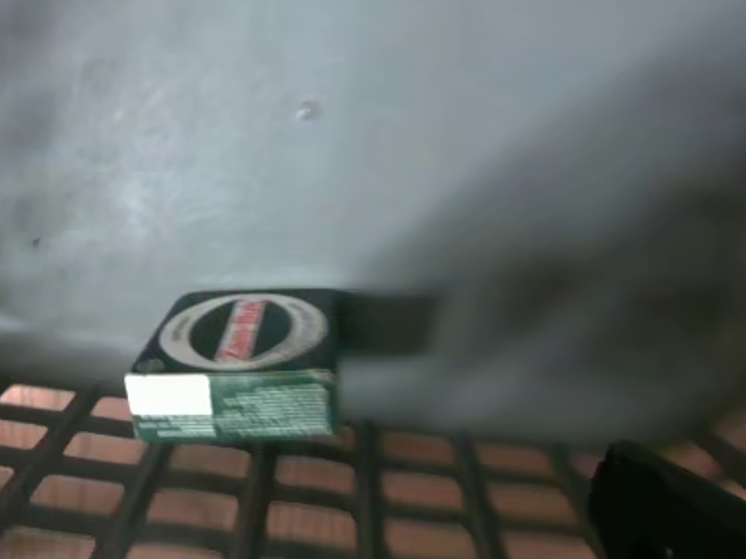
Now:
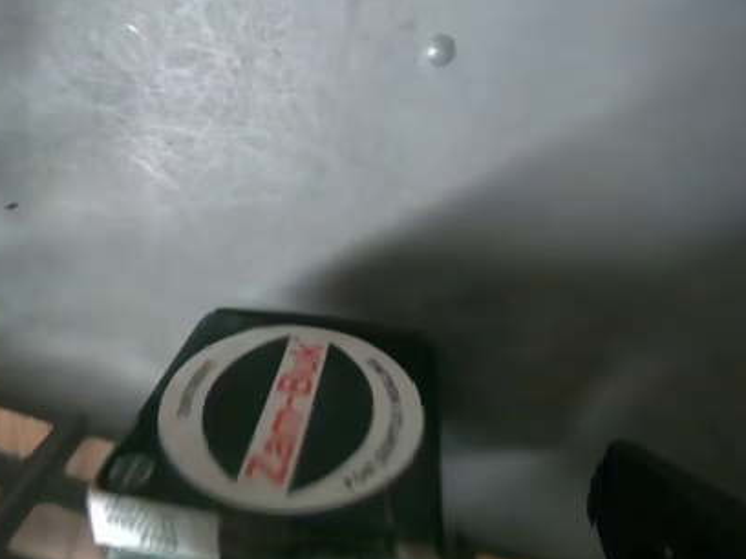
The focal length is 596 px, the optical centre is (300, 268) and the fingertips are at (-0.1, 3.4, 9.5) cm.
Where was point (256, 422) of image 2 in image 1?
[222, 337]
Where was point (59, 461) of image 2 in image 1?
[85, 410]
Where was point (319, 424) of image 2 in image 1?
[261, 333]
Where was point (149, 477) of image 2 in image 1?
[162, 366]
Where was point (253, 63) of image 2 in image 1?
[196, 129]
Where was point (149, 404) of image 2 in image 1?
[151, 340]
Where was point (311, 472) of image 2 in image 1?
[258, 351]
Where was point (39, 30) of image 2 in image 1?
[55, 122]
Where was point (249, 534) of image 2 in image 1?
[226, 380]
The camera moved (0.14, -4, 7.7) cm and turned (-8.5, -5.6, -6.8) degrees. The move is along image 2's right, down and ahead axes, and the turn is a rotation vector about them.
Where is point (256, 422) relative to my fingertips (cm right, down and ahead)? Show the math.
Match in image 1: (222, 337)
Lens distortion: small
Corrected for the turn = (222, 337) rotated by (8.5, 5.6, 6.8) degrees = (279, 242)
Parallax in y = 242 - 422 = -180 px
Pixels from centre = 242 - 268 = -26 px
Depth = (focal length * move down - pixels from centre * move ahead) / parallax = (596 * (-4) - (-26) * 7.7) / (-180) = (-2384 - (-200.2)) / (-180) = -2183.8 / (-180) = 12.1 cm
Right of the camera = (x - centre x) * depth / focal length = (256 - 300) * 12.1 / 596 = -0.9 cm
Down from the camera = (y - centre y) * depth / focal length = (422 - 268) * 12.1 / 596 = 3.1 cm
Offset = (right, down, depth) - fingertips = (-0.9, 3.1, 12.1) - (-0.1, 3.4, 9.5) = (-0.8, -0.3, 2.6) cm
If I closed now, would that point be between the fingertips? no
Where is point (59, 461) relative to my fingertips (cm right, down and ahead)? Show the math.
Match in image 1: (85, 410)
Lens distortion: small
Corrected for the turn = (85, 410) rotated by (8.5, 5.6, 6.8) degrees = (143, 295)
Parallax in y = 295 - 461 = -166 px
Pixels from centre = 295 - 268 = 27 px
Depth = (focal length * move down - pixels from centre * move ahead) / parallax = (596 * (-4) - 27 * 7.7) / (-166) = (-2384 - 207.9) / (-166) = -2591.9 / (-166) = 15.6 cm
Right of the camera = (x - centre x) * depth / focal length = (59 - 300) * 15.6 / 596 = -6.3 cm
Down from the camera = (y - centre y) * depth / focal length = (461 - 268) * 15.6 / 596 = 5.1 cm
Offset = (right, down, depth) - fingertips = (-6.3, 5.1, 15.6) - (-0.1, 3.4, 9.5) = (-6.2, 1.7, 6.1) cm
If I closed now, would that point be between the fingertips? no
